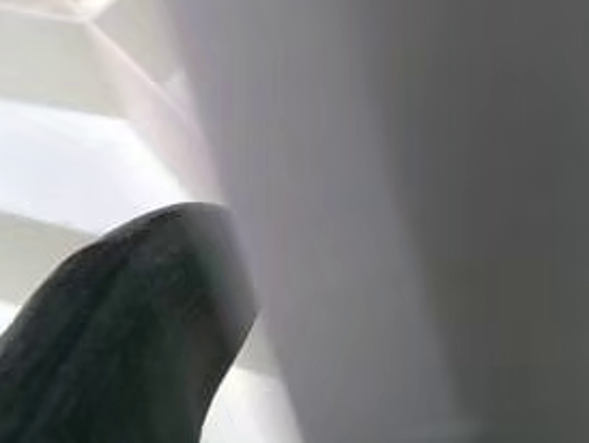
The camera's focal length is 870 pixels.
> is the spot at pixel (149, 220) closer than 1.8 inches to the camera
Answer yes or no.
no
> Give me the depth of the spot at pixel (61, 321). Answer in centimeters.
7.1 centimeters
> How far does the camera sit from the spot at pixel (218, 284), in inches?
3.5 inches
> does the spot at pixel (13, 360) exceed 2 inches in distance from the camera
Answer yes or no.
yes
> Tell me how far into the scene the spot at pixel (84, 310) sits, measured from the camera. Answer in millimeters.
72 millimeters
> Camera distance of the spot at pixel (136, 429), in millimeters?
76 millimeters
